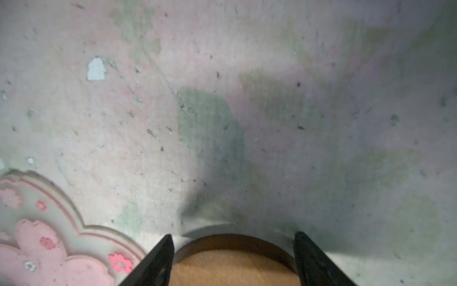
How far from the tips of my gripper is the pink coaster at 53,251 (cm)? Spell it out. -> Thirteen centimetres.
